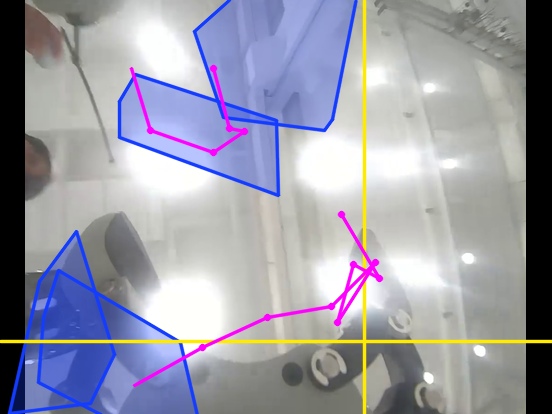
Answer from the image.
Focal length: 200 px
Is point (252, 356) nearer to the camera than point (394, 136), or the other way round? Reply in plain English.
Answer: Pretty sure it's point (252, 356).
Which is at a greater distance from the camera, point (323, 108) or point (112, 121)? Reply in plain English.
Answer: Point (323, 108) lies farther out.
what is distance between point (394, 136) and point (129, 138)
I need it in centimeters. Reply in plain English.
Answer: Best guess: 353 cm.
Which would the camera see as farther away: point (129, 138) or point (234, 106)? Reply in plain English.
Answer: Looks like point (234, 106).
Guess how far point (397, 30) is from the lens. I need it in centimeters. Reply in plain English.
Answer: Its depth is about 334 cm.
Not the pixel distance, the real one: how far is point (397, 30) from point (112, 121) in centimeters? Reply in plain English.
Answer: They're about 407 cm apart.
